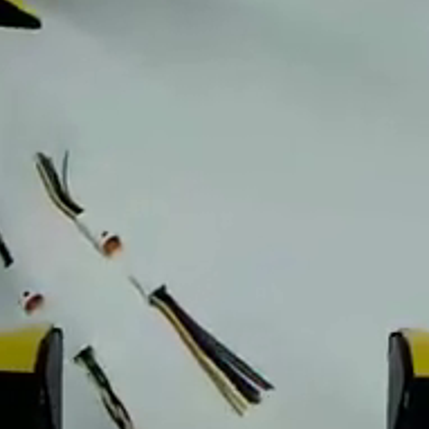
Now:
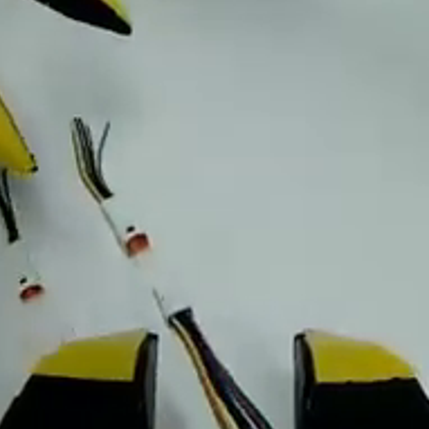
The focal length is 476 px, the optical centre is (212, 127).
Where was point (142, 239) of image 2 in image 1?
[115, 240]
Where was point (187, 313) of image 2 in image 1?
[163, 290]
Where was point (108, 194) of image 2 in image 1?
[80, 210]
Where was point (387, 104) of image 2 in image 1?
[304, 89]
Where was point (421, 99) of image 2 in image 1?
[334, 80]
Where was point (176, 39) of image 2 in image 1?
[110, 65]
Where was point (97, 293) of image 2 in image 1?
[87, 290]
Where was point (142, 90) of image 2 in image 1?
[89, 116]
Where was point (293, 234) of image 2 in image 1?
[238, 212]
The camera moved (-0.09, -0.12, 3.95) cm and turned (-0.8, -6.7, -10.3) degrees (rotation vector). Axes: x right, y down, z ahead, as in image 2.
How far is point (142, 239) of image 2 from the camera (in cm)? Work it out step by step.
Same point in image 1: (115, 240)
Lens distortion: small
Corrected for the turn = (115, 240) rotated by (0.8, 6.7, 10.3) degrees = (154, 217)
Parallax in y = 217 - 239 = -22 px
Pixels from centre = 217 - 127 = 90 px
Depth = (focal length * move down - pixels from centre * move ahead) / parallax = (476 * (-0.12) - 90 * 3.95) / (-22) = (-57.12 - 355.5) / (-22) = -412.62 / (-22) = 18.8 cm
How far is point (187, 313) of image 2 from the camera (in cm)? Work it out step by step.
Same point in image 1: (163, 290)
Lens distortion: too large to triangulate
Estimated depth ~ 16.3 cm
